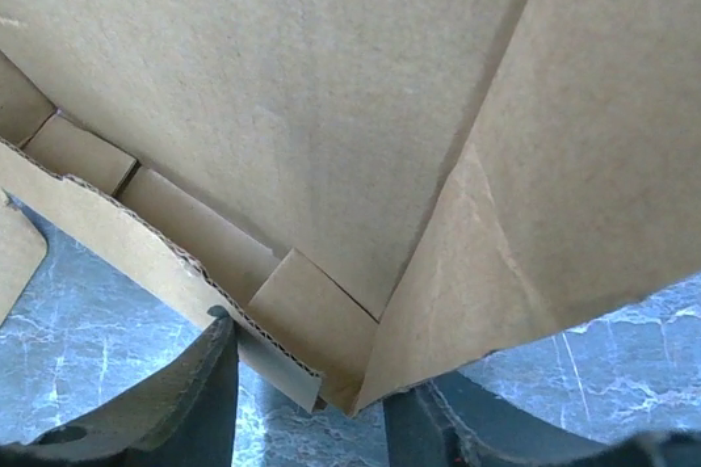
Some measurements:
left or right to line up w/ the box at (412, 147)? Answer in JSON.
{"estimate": "right"}
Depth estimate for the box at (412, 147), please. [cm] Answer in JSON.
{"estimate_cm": 8.7}
